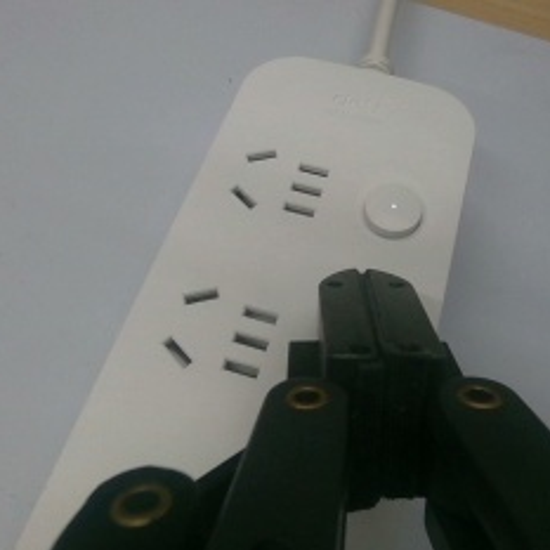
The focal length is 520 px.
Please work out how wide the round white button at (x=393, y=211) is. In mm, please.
approximately 15 mm
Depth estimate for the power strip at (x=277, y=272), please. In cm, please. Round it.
approximately 12 cm
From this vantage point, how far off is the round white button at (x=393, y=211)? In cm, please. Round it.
approximately 12 cm
